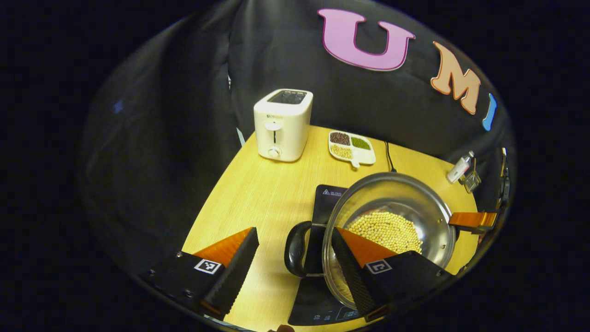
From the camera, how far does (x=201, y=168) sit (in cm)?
52.1

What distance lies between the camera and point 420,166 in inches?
17.06

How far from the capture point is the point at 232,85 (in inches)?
19.09

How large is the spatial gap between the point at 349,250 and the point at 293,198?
0.227 metres

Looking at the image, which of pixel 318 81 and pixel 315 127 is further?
pixel 315 127

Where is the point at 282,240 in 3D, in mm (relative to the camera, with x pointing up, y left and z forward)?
(-148, 24, 242)

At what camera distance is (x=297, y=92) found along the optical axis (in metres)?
0.417

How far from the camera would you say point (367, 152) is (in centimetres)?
43.5

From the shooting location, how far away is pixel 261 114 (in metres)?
0.302

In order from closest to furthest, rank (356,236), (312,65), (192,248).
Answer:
1. (356,236)
2. (192,248)
3. (312,65)

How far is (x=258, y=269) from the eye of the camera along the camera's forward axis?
194 mm

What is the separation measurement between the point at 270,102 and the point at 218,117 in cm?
30.8

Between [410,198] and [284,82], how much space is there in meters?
0.541

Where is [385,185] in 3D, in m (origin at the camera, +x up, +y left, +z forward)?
(-0.027, -0.138, 0.196)

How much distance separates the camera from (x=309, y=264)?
171 mm

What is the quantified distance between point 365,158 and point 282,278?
41.3 cm

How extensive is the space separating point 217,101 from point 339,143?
0.492m

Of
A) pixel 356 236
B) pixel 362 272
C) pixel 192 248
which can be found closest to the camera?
pixel 362 272

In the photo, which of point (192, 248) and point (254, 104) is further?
point (254, 104)

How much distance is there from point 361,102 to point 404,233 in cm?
46.3

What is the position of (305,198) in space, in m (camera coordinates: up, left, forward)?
(-0.071, -0.022, 0.317)

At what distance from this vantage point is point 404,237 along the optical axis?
0.176 m

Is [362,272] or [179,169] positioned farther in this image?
[179,169]
